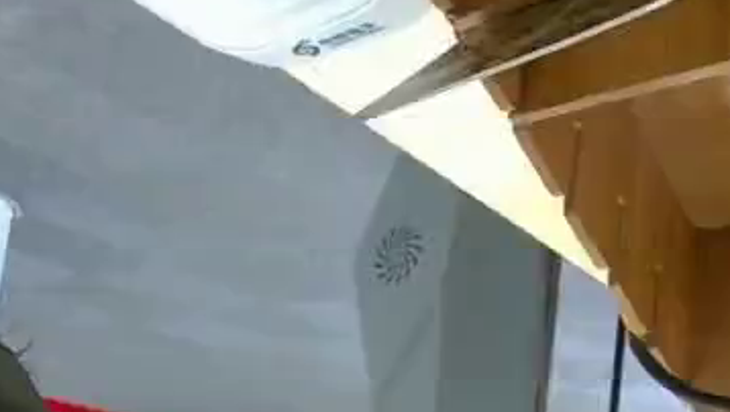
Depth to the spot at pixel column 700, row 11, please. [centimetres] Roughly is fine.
Close to 17 cm.
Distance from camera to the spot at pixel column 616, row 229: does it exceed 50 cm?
no
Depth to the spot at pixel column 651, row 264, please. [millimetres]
Looks like 230 mm.
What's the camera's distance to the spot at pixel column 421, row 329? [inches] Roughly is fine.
I'd estimate 47 in.
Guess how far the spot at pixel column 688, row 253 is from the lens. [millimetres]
Roughly 248 mm.
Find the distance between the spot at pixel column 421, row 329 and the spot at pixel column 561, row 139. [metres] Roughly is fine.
Looks like 1.00 m.
